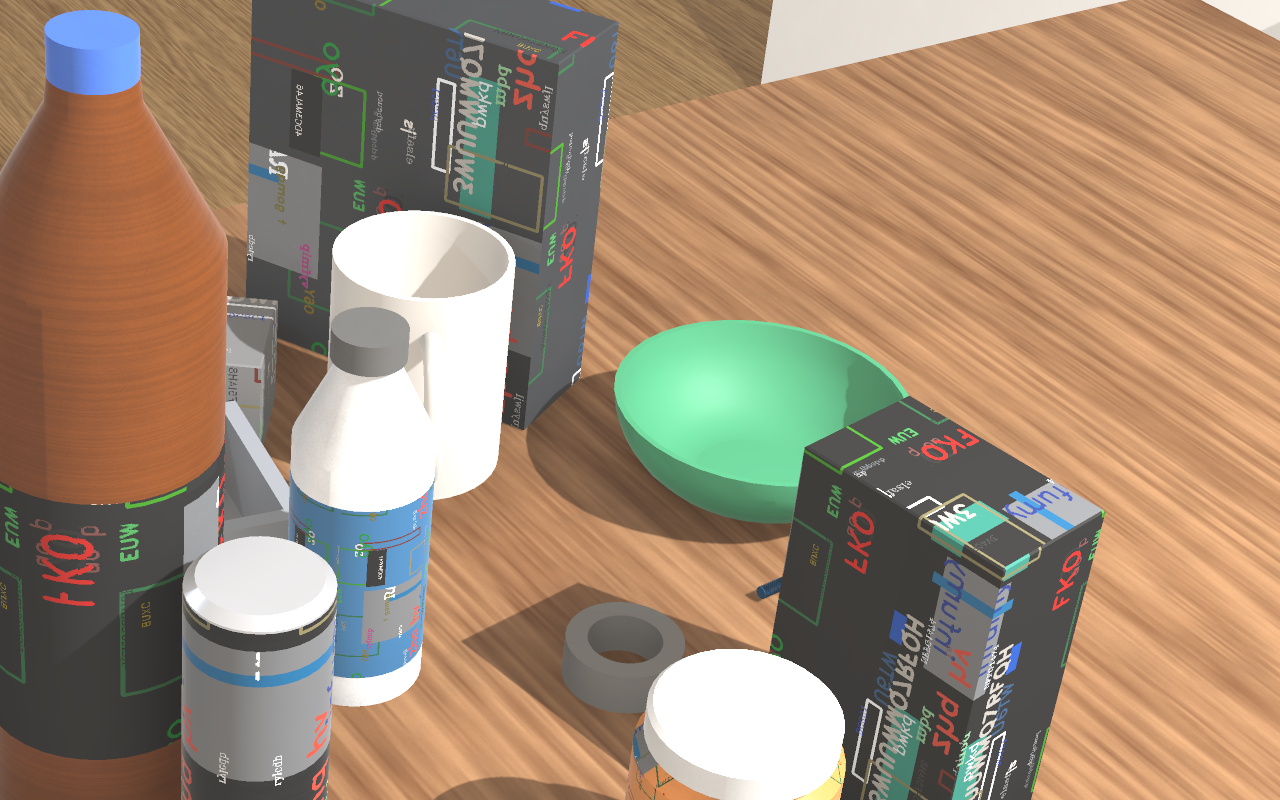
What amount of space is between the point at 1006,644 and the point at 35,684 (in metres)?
0.35

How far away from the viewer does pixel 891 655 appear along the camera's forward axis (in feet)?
3.00

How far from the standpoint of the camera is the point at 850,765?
0.95 metres

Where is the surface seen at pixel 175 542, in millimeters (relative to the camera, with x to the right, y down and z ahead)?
(-163, 50, 845)

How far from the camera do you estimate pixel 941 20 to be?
2924 mm

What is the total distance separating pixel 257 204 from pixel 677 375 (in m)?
0.22

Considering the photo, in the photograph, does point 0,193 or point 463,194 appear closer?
point 0,193

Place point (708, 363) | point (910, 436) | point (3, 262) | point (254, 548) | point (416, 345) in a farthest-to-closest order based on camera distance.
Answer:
point (708, 363) → point (416, 345) → point (910, 436) → point (254, 548) → point (3, 262)

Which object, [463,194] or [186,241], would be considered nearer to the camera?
[186,241]

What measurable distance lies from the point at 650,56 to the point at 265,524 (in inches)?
94.16

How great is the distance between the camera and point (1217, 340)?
4.307 ft

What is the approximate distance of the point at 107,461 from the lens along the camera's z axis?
0.81 metres

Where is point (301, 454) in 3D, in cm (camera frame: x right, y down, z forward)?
(-13.1, 2.1, 93.0)

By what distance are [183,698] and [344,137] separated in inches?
14.41

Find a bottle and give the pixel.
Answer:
(368,502)

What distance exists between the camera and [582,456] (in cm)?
115.3

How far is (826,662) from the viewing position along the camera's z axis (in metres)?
0.94

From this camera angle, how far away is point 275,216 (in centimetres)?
117.6
